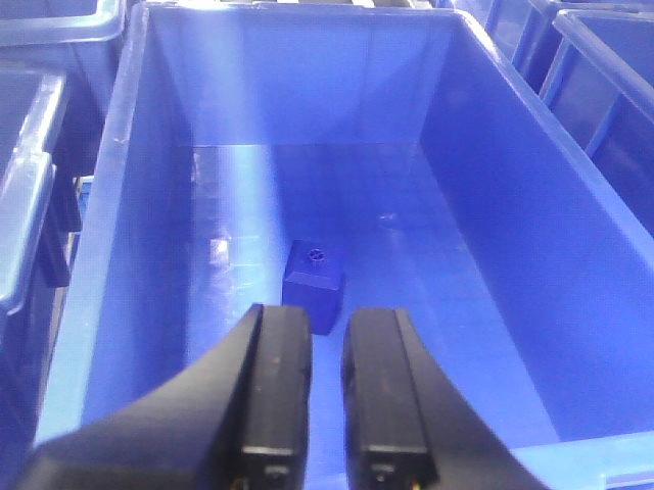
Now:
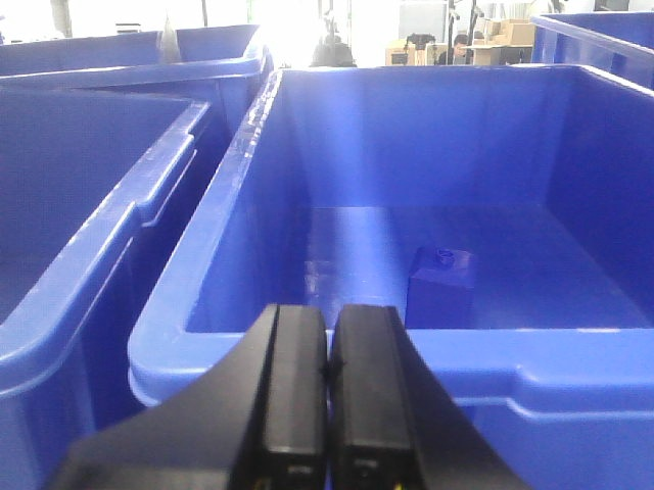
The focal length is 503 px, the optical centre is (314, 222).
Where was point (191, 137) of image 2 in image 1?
[45, 154]
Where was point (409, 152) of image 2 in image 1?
[293, 93]
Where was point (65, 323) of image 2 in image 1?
out of view
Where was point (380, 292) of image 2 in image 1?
[263, 259]
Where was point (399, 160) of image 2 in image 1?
[282, 101]
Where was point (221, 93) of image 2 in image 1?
[77, 55]
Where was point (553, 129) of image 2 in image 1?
[432, 73]
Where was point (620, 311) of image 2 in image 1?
[463, 269]
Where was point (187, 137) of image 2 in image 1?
[40, 155]
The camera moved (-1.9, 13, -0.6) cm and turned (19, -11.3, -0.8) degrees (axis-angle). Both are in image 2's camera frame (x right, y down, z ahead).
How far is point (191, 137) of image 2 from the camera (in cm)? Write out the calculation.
Same point in image 1: (45, 154)
Lens distortion: small
Corrected for the turn = (45, 154) rotated by (-19, 11.3, 0.8) degrees = (160, 319)
Parallax in y = 319 − 137 = 182 px
Pixels from centre = 319 − 222 = 97 px
Depth = (focal length × move down − pixels from centre × move ahead) / parallax = (503 × 13 − 97 × (-0.6)) / 182 = (6539 − (-58.2)) / 182 = 6597.2 / 182 = 36.2 cm
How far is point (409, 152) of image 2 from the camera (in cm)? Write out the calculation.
Same point in image 1: (293, 93)
Lens distortion: small
Corrected for the turn = (293, 93) rotated by (-19, 11.3, 0.8) degrees = (394, 263)
Parallax in y = 263 − 152 = 111 px
Pixels from centre = 263 − 222 = 41 px
Depth = (focal length × move down − pixels from centre × move ahead) / parallax = (503 × 13 − 41 × (-0.6)) / 111 = (6539 − (-24.6)) / 111 = 6563.6 / 111 = 59.1 cm
